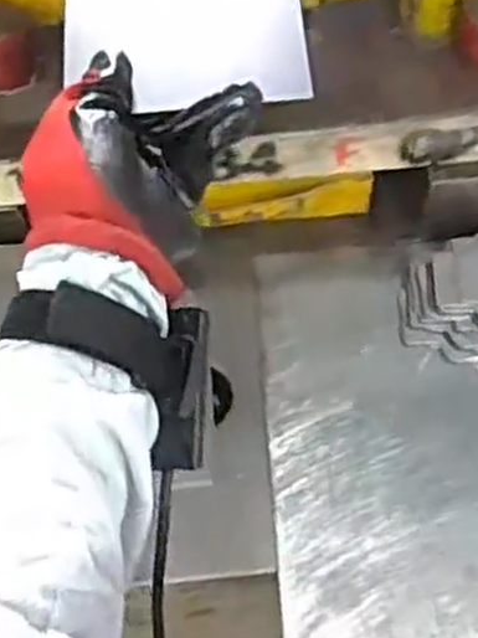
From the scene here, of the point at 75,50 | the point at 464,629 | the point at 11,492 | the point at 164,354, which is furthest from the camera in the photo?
the point at 464,629

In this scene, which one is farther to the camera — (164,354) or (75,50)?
(75,50)

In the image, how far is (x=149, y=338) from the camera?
39.6 cm

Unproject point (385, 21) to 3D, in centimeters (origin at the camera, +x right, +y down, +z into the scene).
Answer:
(9.1, -18.5, 57.6)

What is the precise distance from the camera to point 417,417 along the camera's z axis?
0.606m

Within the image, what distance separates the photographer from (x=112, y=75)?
43.5 centimetres

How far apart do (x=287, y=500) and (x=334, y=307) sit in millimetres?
133

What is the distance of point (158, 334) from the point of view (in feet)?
1.311

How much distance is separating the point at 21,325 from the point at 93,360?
32 mm

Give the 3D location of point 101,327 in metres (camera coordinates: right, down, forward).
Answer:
(-0.054, 0.003, 0.376)

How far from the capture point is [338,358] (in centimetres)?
62.2

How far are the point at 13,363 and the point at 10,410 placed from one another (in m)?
0.019

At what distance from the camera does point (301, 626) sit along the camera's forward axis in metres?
0.559

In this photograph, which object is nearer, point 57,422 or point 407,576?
point 57,422

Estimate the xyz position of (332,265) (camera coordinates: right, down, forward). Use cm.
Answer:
(6.4, -3.8, 65.4)

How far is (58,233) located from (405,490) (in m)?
0.298

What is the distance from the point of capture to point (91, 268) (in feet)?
1.215

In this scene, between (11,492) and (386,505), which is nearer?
(11,492)

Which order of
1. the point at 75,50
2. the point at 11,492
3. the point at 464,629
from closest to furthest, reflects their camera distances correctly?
the point at 11,492 → the point at 75,50 → the point at 464,629

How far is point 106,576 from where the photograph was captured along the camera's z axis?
1.153 ft

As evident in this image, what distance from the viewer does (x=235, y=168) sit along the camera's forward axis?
0.568 metres

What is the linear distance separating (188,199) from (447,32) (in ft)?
0.695
